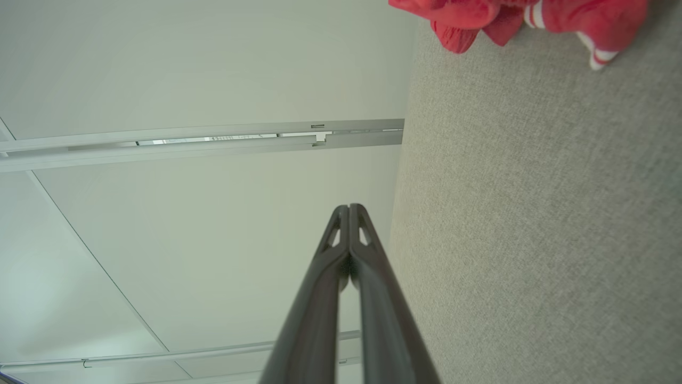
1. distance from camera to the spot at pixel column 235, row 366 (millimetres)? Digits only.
1044
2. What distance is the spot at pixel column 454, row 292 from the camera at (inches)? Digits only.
9.6
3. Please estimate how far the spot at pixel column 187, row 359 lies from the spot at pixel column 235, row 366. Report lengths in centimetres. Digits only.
18.3
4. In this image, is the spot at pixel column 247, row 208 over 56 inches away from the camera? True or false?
False
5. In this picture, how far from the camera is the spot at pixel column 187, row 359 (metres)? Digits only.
0.976
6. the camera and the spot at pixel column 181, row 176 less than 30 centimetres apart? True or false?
False
